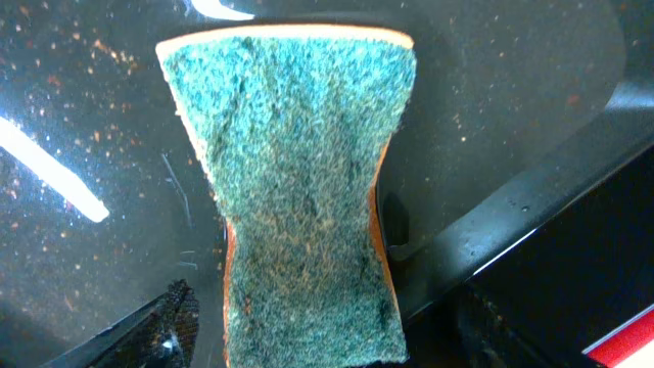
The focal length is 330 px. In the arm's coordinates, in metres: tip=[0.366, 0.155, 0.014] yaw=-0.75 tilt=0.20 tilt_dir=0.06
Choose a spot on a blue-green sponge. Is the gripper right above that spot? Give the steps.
Blue-green sponge: pixel (302, 259)
Where the gripper would land: (324, 302)
Error right in the picture ~ -0.006 m
Error up in the picture ~ 0.014 m
Picture right, in the arm's axes = (cos(yaw), sin(yaw)) = (cos(-0.75), sin(-0.75)) = (0.732, -0.682)
Picture up, in the arm's axes = (-sin(yaw), cos(yaw)) = (0.682, 0.732)
Move = error right * picture right + error up * picture up = -0.006 * (0.732, -0.682) + 0.014 * (0.682, 0.732) = (0.005, 0.014) m
Goal = tip + move = (0.366, 0.155) + (0.005, 0.014) = (0.371, 0.169) m
Distance to move = sqrt(0.005**2 + 0.014**2) = 0.015 m
Lined up (within 0.02 m)? 0.015 < 0.02, so yes
